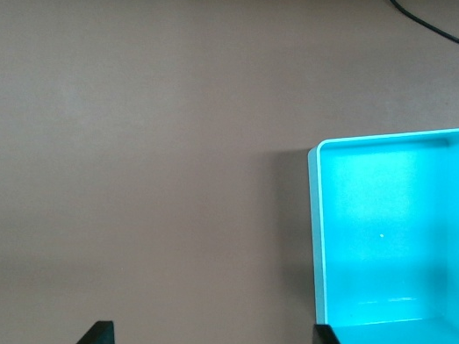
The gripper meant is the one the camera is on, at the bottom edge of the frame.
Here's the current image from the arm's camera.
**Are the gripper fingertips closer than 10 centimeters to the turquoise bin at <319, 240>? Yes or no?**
No

